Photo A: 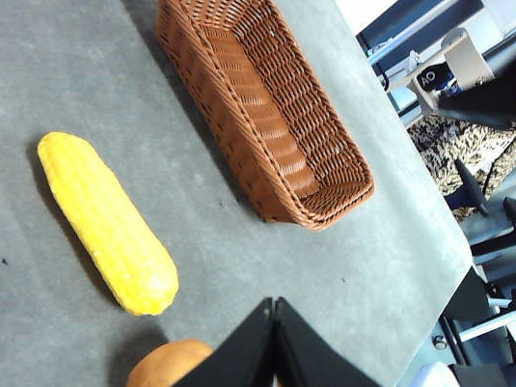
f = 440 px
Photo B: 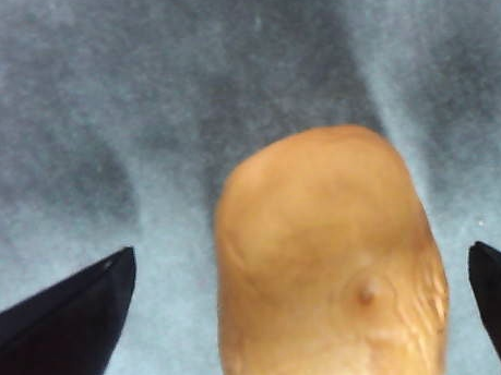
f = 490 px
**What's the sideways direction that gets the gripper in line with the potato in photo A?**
Left.

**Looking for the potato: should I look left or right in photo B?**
Right.

